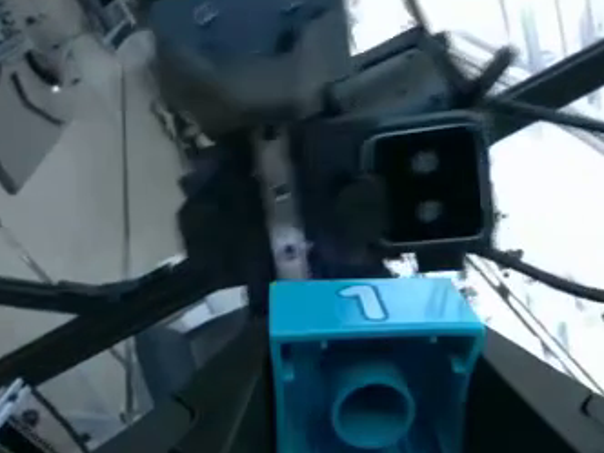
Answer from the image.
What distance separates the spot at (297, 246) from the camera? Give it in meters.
0.202m
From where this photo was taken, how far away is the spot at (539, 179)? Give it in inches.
153.3in
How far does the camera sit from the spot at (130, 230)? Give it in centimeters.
450.9cm
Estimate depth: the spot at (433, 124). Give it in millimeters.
206mm
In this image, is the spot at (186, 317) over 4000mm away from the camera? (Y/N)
N
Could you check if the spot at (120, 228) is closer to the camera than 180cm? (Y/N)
N
